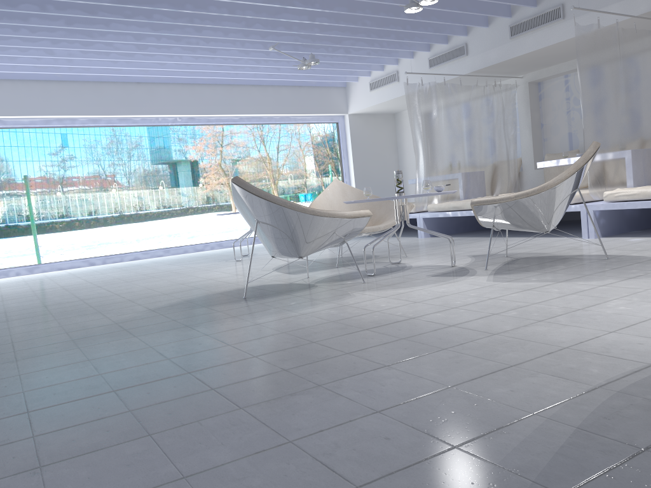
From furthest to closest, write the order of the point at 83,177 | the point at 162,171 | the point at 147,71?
the point at 162,171 > the point at 83,177 > the point at 147,71

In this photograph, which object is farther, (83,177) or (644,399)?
(83,177)

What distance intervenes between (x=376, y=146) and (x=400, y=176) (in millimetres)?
5922

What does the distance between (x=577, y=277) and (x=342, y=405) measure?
81.6 inches

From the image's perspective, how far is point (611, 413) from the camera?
1279 millimetres

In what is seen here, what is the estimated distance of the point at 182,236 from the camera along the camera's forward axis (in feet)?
32.6

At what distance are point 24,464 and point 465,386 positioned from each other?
112 cm

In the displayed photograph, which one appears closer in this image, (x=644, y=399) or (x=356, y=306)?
(x=644, y=399)

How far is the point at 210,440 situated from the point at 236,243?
7.46 m

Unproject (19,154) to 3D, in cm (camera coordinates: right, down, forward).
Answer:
(-469, -138, 864)

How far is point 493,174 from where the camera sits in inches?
294

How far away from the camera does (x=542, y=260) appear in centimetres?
384

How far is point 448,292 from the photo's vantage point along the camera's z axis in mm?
2999

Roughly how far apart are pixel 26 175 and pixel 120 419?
328 inches

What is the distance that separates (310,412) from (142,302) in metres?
2.58

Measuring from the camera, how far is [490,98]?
24.1 ft

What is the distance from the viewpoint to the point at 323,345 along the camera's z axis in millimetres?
2151

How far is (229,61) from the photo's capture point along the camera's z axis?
7341 millimetres

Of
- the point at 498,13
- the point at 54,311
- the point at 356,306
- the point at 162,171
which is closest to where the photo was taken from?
the point at 356,306

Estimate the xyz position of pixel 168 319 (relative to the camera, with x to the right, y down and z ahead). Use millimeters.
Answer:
(-843, 407, 3022)

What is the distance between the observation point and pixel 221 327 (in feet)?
8.79

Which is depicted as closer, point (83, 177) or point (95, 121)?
point (95, 121)

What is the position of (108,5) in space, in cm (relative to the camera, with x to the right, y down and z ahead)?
(-202, -222, 525)
